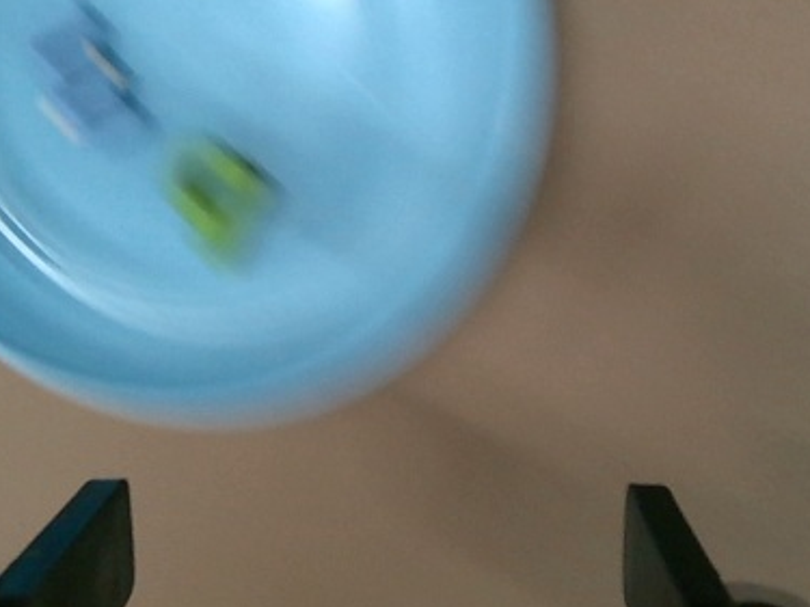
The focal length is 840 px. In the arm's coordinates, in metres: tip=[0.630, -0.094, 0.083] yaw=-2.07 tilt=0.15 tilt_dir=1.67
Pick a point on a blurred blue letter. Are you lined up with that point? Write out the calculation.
Blurred blue letter: pixel (89, 83)
Spot straight below the gripper: (430, 378)
Gap right in the image ≈ -0.095 m
Gap up in the image ≈ 0.087 m
Image right, in the arm's axes = (cos(yaw), sin(yaw)) = (cos(-2.07), sin(-2.07)) = (-0.479, -0.878)
Image up, in the arm's axes = (-sin(yaw), cos(yaw)) = (0.878, -0.479)
Move = gap right × image right + gap up × image up = -0.095 × (-0.479, -0.878) + 0.087 × (0.878, -0.479) = (0.122, 0.042) m
Target = tip + move = (0.630, -0.094) + (0.122, 0.042) = (0.752, -0.052) m
Distance to move = √(0.122² + 0.042²) = 0.129 m
Lined up (within 0.02 m)? 0.129 ≥ 0.02, so no
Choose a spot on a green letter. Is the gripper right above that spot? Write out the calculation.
Green letter: pixel (219, 195)
Spot straight below the gripper: (430, 378)
Gap right in the image ≈ -0.057 m
Gap up in the image ≈ 0.055 m
Image right, in the arm's axes = (cos(yaw), sin(yaw)) = (cos(-2.07), sin(-2.07)) = (-0.479, -0.878)
Image up, in the arm's axes = (-sin(yaw), cos(yaw)) = (0.878, -0.479)
Move = gap right × image right + gap up × image up = -0.057 × (-0.479, -0.878) + 0.055 × (0.878, -0.479) = (0.076, 0.024) m
Target = tip + move = (0.630, -0.094) + (0.076, 0.024) = (0.706, -0.070) m
Distance to move = √(0.076² + 0.024²) = 0.080 m
Lined up (within 0.02 m)? 0.080 ≥ 0.02, so no
